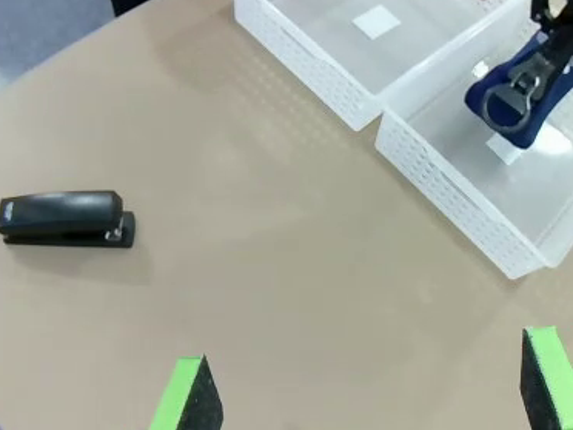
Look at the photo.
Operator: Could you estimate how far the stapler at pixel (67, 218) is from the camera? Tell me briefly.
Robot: The stapler at pixel (67, 218) sits 43.0 cm from the camera.
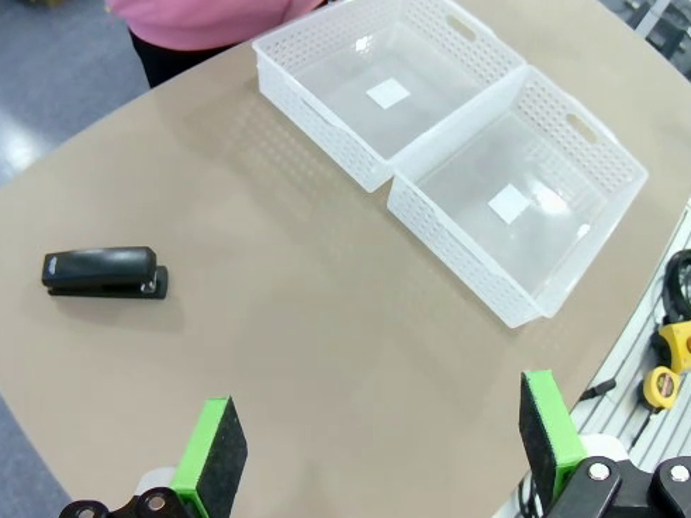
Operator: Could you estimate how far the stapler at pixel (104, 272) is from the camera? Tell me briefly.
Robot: The stapler at pixel (104, 272) sits 41.6 cm from the camera.
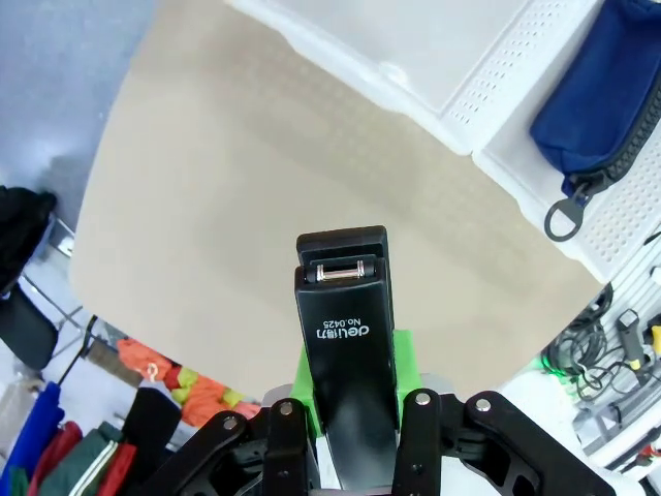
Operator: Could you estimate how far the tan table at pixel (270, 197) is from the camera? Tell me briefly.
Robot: The tan table at pixel (270, 197) sits 35.6 cm from the camera.
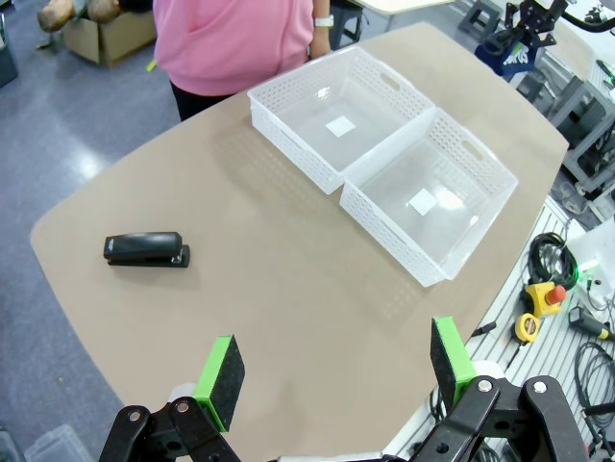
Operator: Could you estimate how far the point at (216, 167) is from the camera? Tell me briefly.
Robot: The point at (216, 167) sits 54.4 cm from the camera.
